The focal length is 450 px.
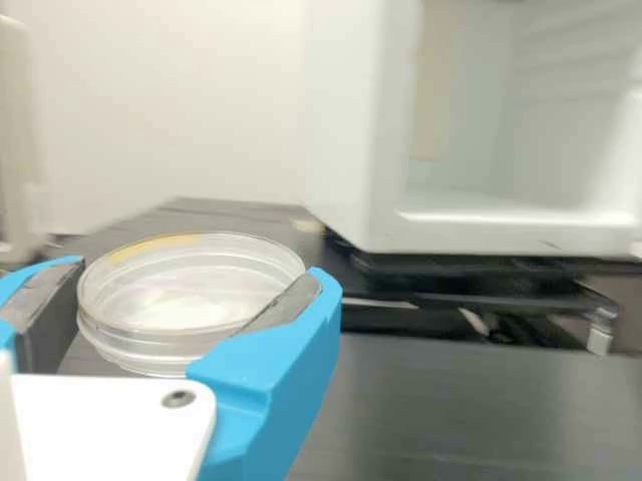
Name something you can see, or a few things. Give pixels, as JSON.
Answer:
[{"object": "petri dish", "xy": [177, 346]}]

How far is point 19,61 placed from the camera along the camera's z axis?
40.5 centimetres

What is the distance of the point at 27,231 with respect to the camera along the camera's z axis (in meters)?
0.443
